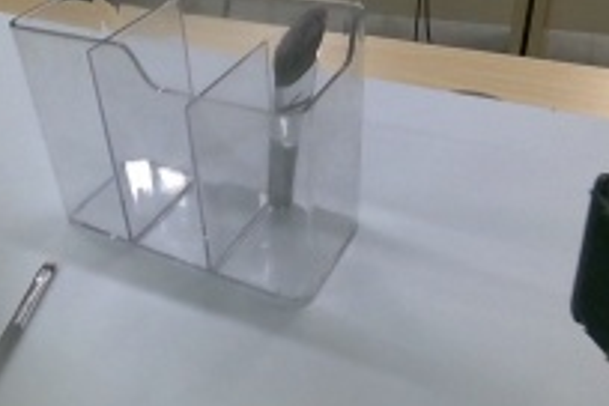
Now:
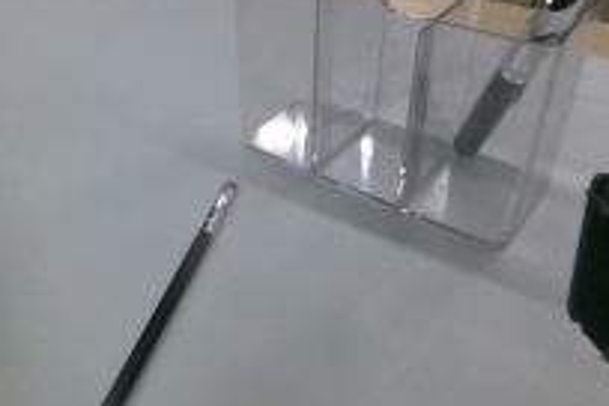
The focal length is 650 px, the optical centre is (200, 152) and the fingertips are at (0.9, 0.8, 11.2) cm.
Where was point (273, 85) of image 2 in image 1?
[80, 162]
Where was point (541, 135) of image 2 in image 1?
[327, 190]
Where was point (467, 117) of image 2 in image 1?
[267, 177]
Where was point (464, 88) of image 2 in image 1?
[254, 150]
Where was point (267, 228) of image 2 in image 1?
[80, 309]
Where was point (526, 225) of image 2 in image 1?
[331, 276]
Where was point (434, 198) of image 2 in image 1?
[245, 258]
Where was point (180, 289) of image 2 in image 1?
out of view
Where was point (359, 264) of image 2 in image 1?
[169, 338]
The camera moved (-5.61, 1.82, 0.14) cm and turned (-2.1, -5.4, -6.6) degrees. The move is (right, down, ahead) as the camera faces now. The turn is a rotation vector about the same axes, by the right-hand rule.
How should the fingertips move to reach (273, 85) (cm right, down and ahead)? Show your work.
Same point in image 1: (80, 162)
Lens distortion: small
With the camera's turn undone = (80, 162) rotated by (2.1, 5.4, 6.6) degrees = (143, 128)
Shift in x = 143 − 273 = -130 px
Pixels from centre = 143 − 200 = -57 px
Depth = (focal length × move right − pixels from centre × move ahead) ÷ shift = (650 × (-5.61) − (-57) × 0.14) ÷ (-130) = (-3646.5 − (-7.98)) ÷ (-130) = -3638.52 ÷ (-130) = 28.0 cm
Right of the camera = (x − centre x) × depth ÷ focal length = (273 − 200) × 28.0 ÷ 650 = 3.1 cm
Down from the camera = (y − centre y) × depth ÷ focal length = (85 − 152) × 28.0 ÷ 650 = -2.9 cm
Offset = (right, down, depth) − fingertips = (3.1, -2.9, 28.0) − (0.9, 0.8, 11.2) = (2.2, -3.7, 16.8) cm
Between the fingers? no
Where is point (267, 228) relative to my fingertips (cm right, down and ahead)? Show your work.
Same point in image 1: (80, 309)
Lens distortion: small
With the camera's turn undone = (80, 309) rotated by (2.1, 5.4, 6.6) degrees = (128, 271)
Shift in x = 128 − 267 = -139 px
Pixels from centre = 128 − 200 = -72 px
Depth = (focal length × move right − pixels from centre × move ahead) ÷ shift = (650 × (-5.61) − (-72) × 0.14) ÷ (-139) = (-3646.5 − (-10.08)) ÷ (-139) = -3636.42 ÷ (-139) = 26.2 cm
Right of the camera = (x − centre x) × depth ÷ focal length = (267 − 200) × 26.2 ÷ 650 = 2.7 cm
Down from the camera = (y − centre y) × depth ÷ focal length = (228 − 152) × 26.2 ÷ 650 = 3.1 cm
Offset = (right, down, depth) − fingertips = (2.7, 3.1, 26.2) − (0.9, 0.8, 11.2) = (1.8, 2.3, 15.0) cm
Between the fingers? no
